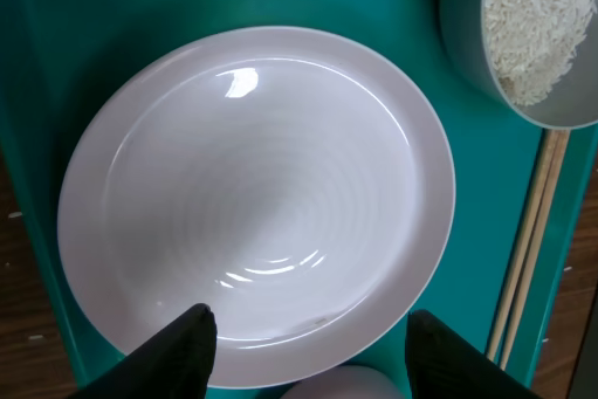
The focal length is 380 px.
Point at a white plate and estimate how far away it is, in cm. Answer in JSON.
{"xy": [258, 199], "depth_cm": 18.9}
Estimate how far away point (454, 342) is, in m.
0.074
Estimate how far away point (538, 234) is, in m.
0.252
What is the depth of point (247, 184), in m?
0.185
